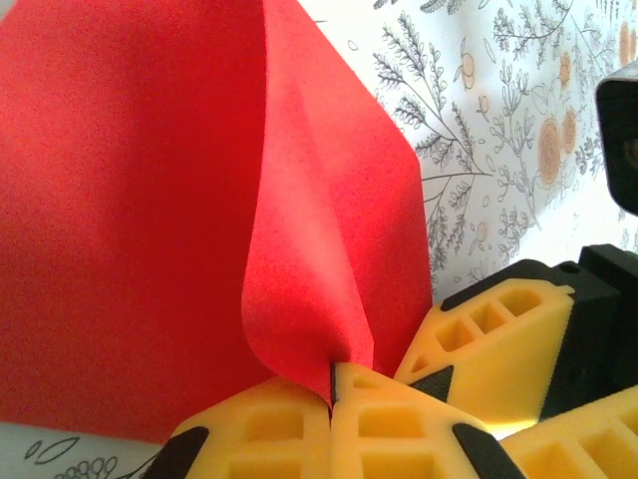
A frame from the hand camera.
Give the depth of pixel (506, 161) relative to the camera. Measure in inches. 7.3 inches
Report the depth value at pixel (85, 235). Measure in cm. 6.3 centimetres
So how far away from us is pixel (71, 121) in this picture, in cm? 6.1 centimetres
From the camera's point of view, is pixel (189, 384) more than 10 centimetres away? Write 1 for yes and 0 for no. 0
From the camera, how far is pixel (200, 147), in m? 0.075 metres
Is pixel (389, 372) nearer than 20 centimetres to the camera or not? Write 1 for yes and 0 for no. 1
